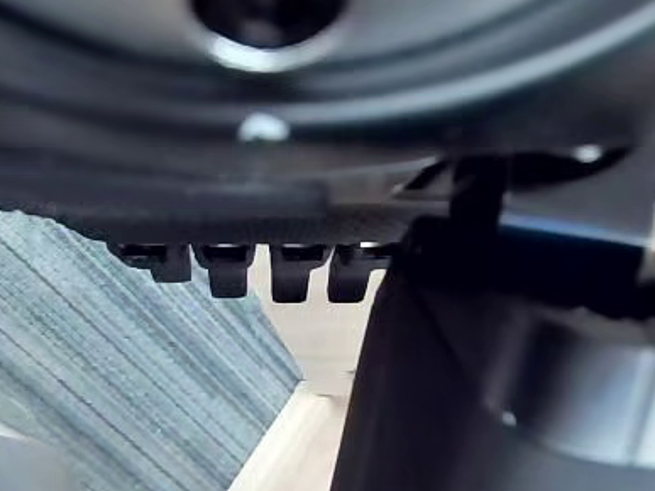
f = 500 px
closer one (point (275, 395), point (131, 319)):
point (131, 319)
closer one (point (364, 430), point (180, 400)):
point (364, 430)
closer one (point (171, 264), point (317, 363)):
point (171, 264)
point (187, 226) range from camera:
77 mm
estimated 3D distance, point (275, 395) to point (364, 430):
656 mm
